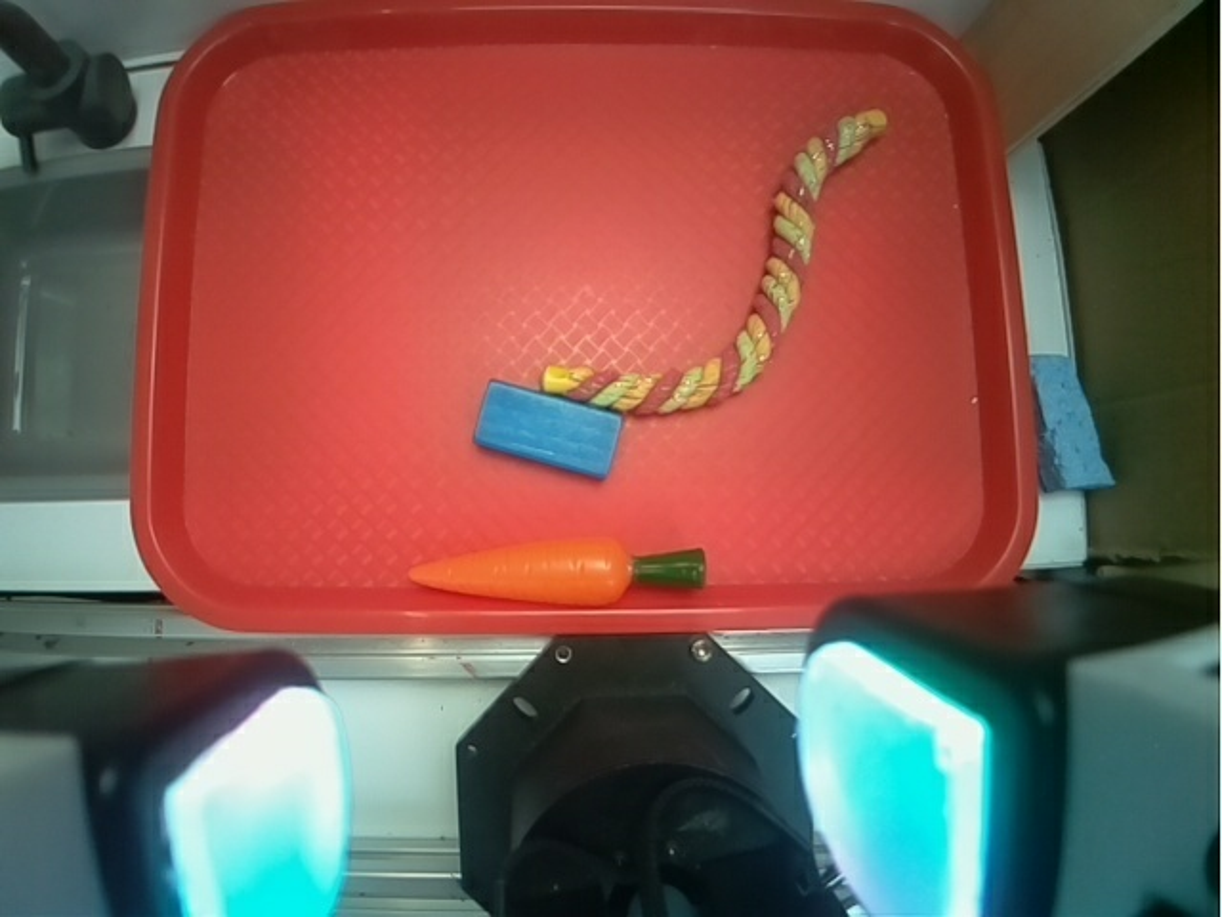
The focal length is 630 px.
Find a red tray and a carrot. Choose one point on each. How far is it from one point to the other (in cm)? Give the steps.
Red tray: at (384, 153), depth: about 29.5 cm
Carrot: at (554, 572), depth: about 26.8 cm
Gap across the image: about 21.1 cm
Depth gap = 29.5 - 26.8 = 2.7 cm
Distance = sqrt(gap across the image^2 + depth gap^2) = sqrt(21.1^2 + 2.7^2) = 21.3 cm
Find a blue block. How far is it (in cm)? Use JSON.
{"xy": [547, 428], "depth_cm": 27.6}
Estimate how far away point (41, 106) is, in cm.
26.6
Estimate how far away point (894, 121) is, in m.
0.302
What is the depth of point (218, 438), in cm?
28.5
